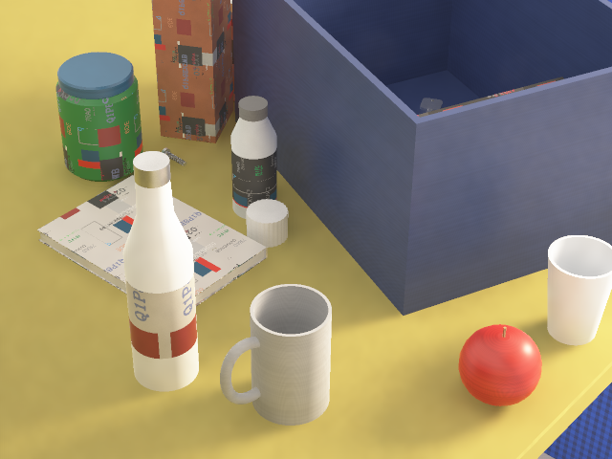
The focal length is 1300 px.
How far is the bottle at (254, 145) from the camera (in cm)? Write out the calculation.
Real size ≈ 11.4 cm
Opposite edges: (254, 96), (254, 201)
Size in pixels = 201 - 96 = 105 px
Depth = focal length * real size / size in pixels = 1300 * 11.4 / 105 = 141.1 cm
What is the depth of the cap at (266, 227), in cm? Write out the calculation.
Real size ≈ 5.1 cm
Opposite edges: (266, 199), (266, 246)
Size in pixels = 246 - 199 = 47 px
Depth = focal length * real size / size in pixels = 1300 * 5.1 / 47 = 141.1 cm
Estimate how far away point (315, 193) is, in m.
1.389
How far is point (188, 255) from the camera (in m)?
1.113
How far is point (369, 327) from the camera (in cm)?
125.4
